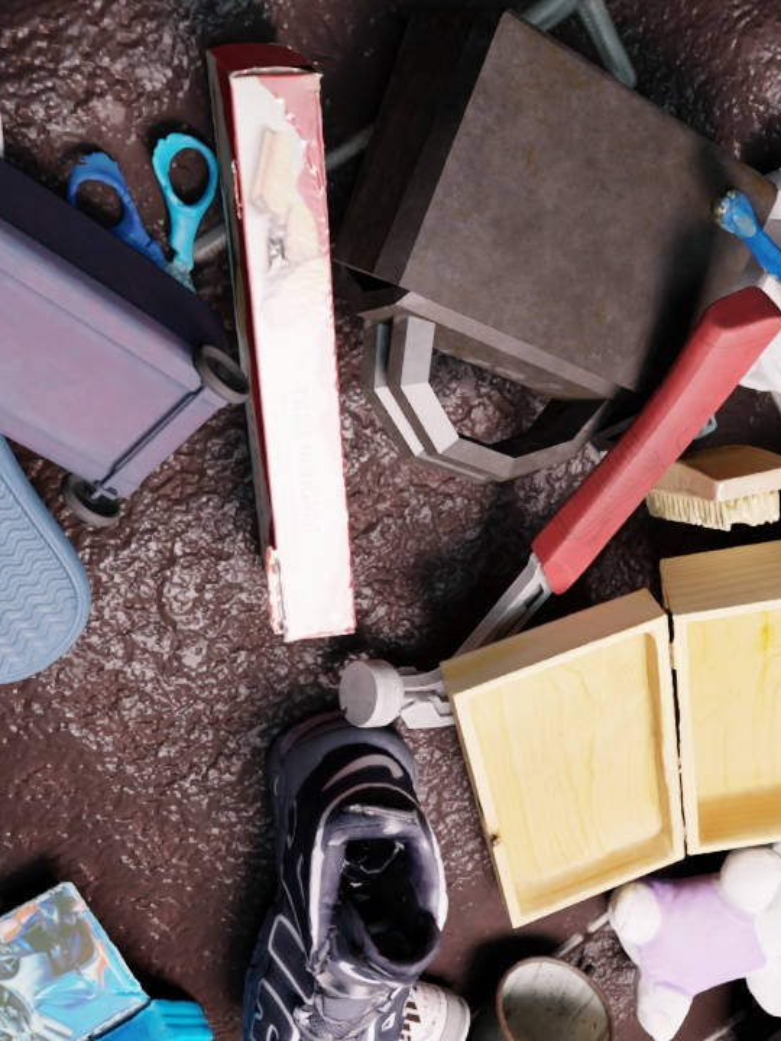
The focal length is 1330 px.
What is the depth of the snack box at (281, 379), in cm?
62.6
